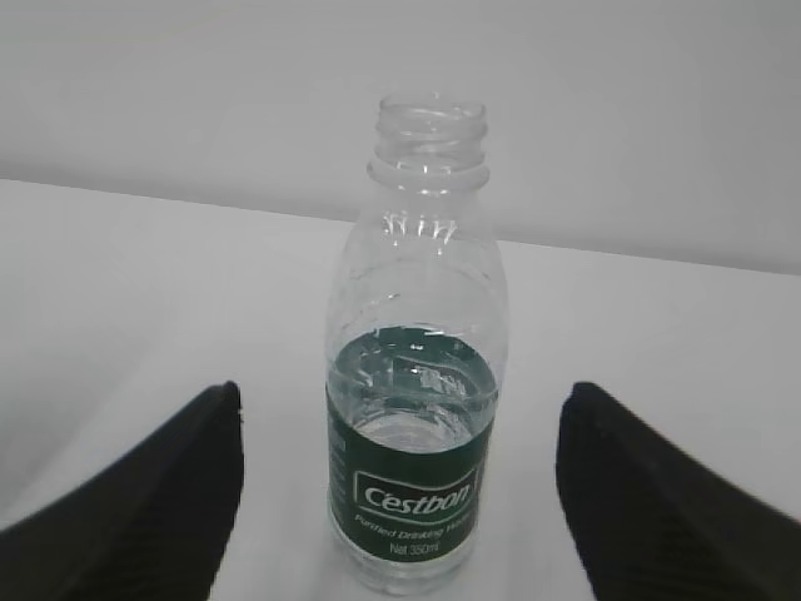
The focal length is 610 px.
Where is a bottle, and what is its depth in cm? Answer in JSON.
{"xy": [418, 313], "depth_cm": 17.2}
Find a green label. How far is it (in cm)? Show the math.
Position in the image: (404, 506)
Edge pixels: (329, 473), (479, 499)
Span in pixels = √((479 - 329)² + (499 - 473)²) = 152 px
Actual span ≈ 5.2 cm
Distance from the camera = focal length · actual span / span in pixels = 610 · 5.2 / 152 = 20.9 cm
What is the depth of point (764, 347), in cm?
35.8
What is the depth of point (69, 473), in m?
0.266
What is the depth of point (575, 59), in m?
0.388
